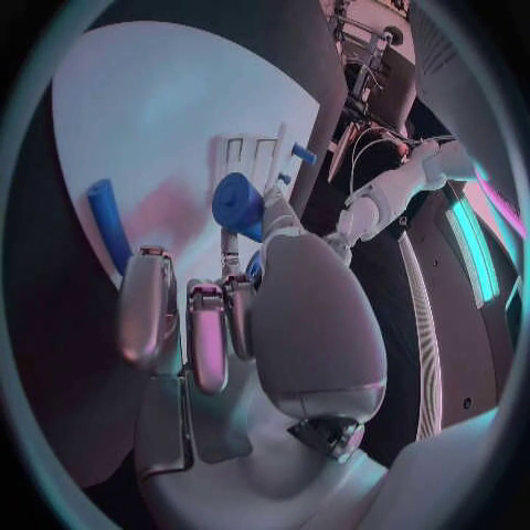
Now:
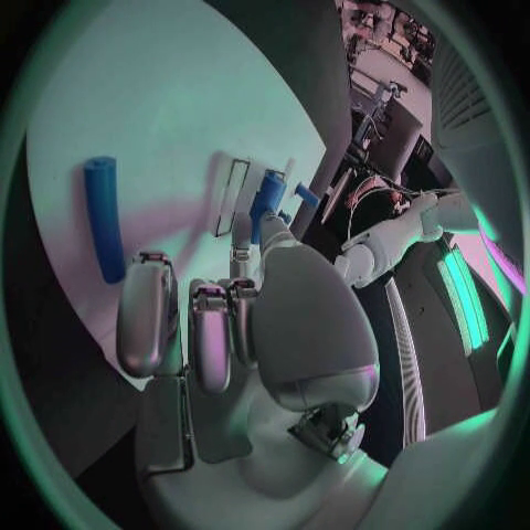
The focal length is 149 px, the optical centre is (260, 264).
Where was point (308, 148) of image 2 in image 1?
[301, 111]
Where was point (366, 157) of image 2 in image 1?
[365, 109]
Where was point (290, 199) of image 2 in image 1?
[288, 161]
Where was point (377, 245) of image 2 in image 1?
[380, 197]
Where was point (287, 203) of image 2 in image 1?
[286, 165]
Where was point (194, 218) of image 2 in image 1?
[202, 195]
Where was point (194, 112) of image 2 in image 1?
[189, 110]
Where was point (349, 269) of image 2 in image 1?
[354, 224]
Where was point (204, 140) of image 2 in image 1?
[201, 130]
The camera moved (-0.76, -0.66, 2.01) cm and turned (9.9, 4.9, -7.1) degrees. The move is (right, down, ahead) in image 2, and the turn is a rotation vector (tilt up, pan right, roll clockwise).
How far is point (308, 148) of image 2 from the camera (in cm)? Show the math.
Match in image 1: (301, 111)
Lens distortion: too large to triangulate
Depth ~ 19.4 cm
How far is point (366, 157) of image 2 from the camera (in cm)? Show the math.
Match in image 1: (365, 109)
Lens distortion: too large to triangulate
Depth ~ 52.9 cm
